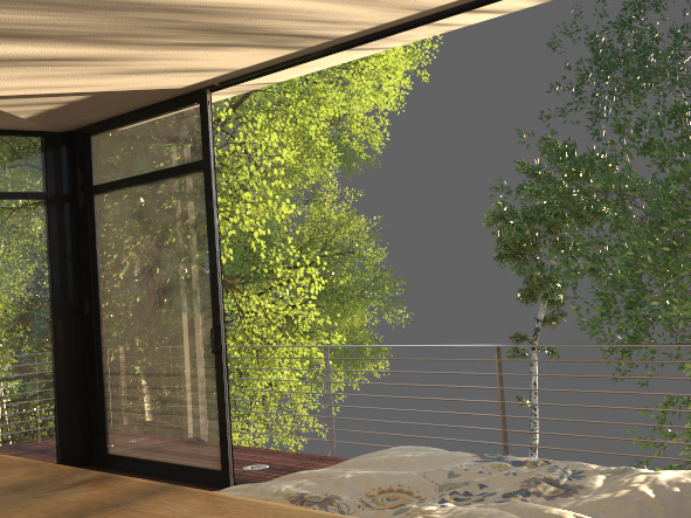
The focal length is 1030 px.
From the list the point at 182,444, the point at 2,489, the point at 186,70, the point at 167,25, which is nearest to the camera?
the point at 2,489

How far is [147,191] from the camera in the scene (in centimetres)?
716

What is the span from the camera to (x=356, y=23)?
486cm

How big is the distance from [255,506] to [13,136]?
6982 mm

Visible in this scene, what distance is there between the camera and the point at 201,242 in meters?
6.66

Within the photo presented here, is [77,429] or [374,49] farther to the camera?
[77,429]

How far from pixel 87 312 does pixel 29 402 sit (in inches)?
29.5

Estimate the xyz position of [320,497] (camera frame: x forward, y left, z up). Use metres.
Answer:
(3.07, 0.07, -0.69)

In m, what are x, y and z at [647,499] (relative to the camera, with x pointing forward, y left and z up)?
(2.65, -0.78, -0.62)

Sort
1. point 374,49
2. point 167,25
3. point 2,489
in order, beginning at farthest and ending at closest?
point 374,49
point 167,25
point 2,489

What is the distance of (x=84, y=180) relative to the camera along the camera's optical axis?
792 cm

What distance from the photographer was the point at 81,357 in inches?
314

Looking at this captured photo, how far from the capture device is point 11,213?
25.2 feet

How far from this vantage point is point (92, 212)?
7.77 meters

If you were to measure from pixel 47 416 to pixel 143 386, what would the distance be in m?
0.95

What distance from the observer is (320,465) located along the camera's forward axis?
7002 mm

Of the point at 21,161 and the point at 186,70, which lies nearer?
the point at 186,70

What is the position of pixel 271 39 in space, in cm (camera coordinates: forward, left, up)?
(489, 35, 104)

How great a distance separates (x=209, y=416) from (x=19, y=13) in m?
3.75

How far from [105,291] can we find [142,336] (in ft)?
1.91

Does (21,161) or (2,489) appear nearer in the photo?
(2,489)

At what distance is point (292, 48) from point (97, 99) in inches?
57.5

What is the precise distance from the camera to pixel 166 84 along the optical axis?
19.8ft
